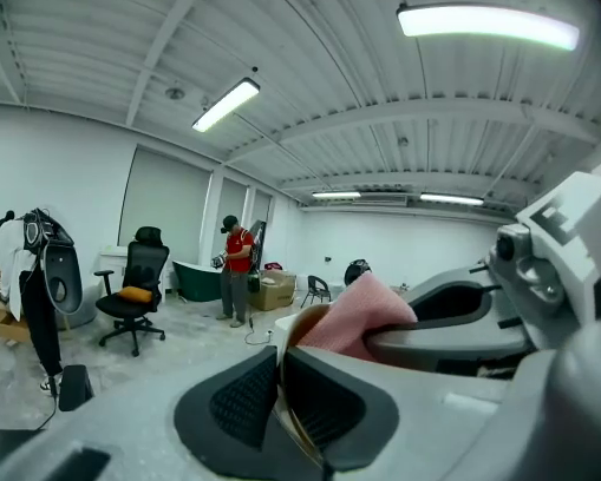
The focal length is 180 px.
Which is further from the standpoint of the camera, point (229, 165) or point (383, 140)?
point (229, 165)

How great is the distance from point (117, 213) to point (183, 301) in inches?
71.96

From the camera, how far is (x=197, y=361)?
126.0 cm

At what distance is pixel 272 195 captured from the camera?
16.068 ft

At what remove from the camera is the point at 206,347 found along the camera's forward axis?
1.508m

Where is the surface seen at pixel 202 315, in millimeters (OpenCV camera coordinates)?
(-1411, 1079, 2198)

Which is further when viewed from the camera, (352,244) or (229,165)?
(352,244)

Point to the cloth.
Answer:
[358,314]

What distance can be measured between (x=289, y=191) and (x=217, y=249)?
2.638 m

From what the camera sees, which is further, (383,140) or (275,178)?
(275,178)

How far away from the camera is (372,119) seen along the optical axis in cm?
177.2

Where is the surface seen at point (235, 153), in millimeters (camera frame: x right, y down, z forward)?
(-1216, -1703, 3152)

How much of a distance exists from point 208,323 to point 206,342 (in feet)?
1.584

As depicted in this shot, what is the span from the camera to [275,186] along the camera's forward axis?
4598mm

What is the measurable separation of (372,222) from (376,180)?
1.482 m

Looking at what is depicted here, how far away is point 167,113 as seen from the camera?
6.323ft

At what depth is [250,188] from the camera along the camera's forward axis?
4.259 m

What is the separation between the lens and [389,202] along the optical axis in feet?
13.765
